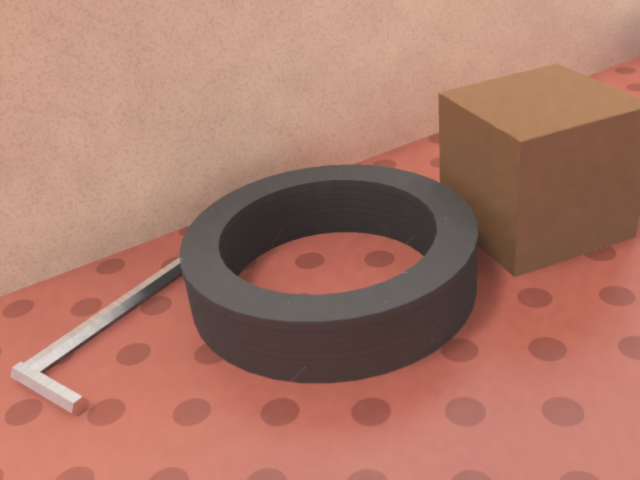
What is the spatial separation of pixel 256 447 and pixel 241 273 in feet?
0.29

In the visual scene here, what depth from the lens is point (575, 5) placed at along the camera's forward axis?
396 mm

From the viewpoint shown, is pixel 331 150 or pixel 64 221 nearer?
pixel 64 221

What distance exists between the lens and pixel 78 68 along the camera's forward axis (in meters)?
0.27

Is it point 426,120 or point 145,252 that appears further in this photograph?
point 426,120

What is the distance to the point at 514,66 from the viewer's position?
0.39 m

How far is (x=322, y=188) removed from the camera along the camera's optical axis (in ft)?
0.96

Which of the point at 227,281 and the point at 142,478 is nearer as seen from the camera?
the point at 142,478

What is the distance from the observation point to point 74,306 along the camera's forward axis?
0.28m

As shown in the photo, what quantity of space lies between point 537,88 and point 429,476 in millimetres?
151

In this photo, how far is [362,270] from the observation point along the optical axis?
0.28 meters

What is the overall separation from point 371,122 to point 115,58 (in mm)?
127

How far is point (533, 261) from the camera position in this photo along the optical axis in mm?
265

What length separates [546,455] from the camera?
197 millimetres

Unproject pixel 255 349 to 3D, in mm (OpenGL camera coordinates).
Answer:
(-20, -34, -229)

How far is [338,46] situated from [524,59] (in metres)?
0.12

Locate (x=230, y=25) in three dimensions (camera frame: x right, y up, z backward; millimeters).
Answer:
(-35, 85, -295)
